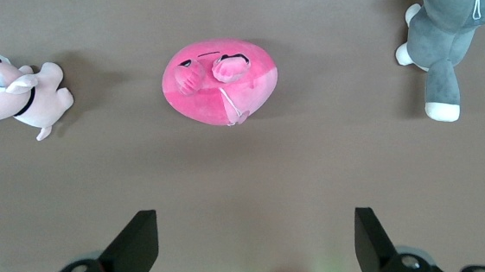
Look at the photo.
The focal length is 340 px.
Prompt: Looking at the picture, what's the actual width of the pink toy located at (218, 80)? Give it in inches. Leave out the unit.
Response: 6.5

